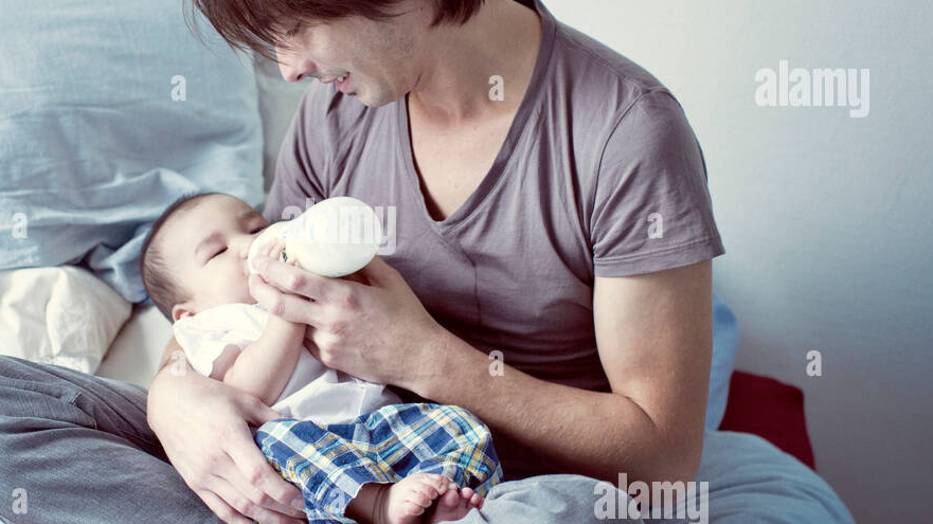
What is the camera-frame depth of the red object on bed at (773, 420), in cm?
168.6
